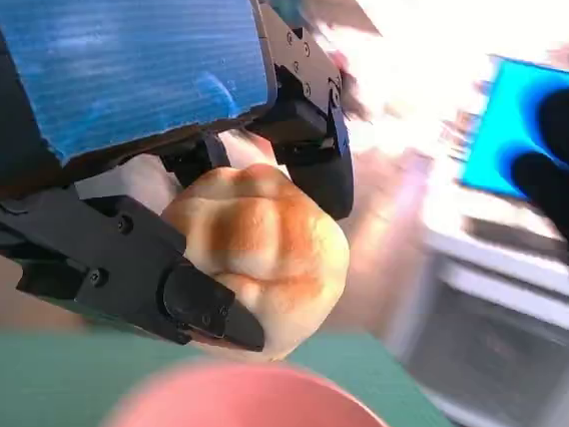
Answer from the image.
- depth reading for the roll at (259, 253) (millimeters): 124
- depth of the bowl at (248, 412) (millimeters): 289
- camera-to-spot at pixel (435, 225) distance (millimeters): 1022
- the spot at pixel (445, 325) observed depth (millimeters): 1039
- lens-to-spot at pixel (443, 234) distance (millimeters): 979
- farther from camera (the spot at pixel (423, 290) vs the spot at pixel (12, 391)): spot at pixel (423, 290)
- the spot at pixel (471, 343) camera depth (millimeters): 1022
